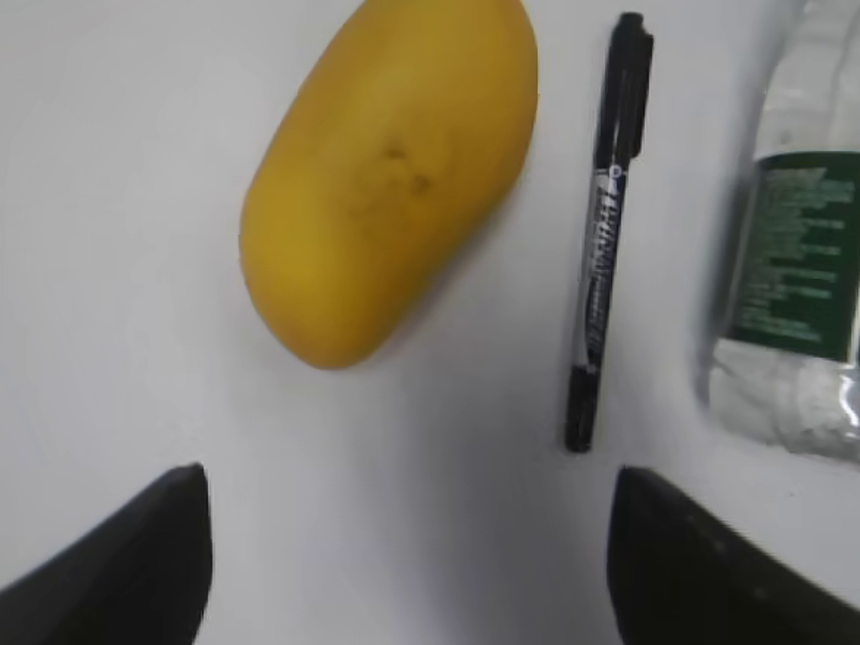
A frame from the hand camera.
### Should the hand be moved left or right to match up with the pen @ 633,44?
right

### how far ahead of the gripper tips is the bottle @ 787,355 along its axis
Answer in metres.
about 0.075 metres

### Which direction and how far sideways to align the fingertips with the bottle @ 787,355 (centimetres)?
right 10.1 centimetres

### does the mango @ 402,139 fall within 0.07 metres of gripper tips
no

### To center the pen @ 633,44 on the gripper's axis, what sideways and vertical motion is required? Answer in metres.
right 0.071 metres; up 0.073 metres

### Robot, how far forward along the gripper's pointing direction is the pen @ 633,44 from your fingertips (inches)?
about 5.5 inches

